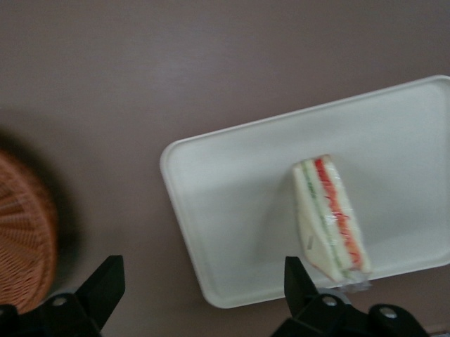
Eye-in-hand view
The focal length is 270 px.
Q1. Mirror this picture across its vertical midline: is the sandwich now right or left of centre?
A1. Left

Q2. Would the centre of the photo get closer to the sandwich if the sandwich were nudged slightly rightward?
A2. No

